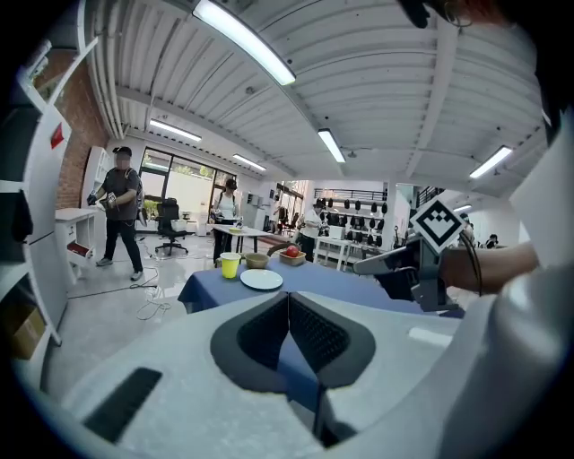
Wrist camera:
Estimate the distance between the camera and the plate at 263,280.
a) 0.2 m
b) 0.5 m

b)

The spot at pixel 399,153 or the spot at pixel 317,162: which one is farther away from the camera?
a) the spot at pixel 317,162
b) the spot at pixel 399,153

a)

The plate at 263,280 is how far from the spot at pixel 317,162?
a) 19.8 m
b) 9.1 m
c) 4.1 m

c)

Any idea how far the spot at pixel 291,343 is from the spot at pixel 399,153?
a) 2.5 m
b) 3.8 m
c) 5.6 m

b)

Estimate depth: the spot at pixel 193,116.
a) 1.9 m
b) 1.0 m

a)

in the picture how much farther away the spot at pixel 199,199 is than the spot at pixel 226,203
a) 2.2 m
b) 1.1 m

a)

Find the distance between the spot at pixel 178,253 and the camera.
a) 2.3 m
b) 3.4 m

a)

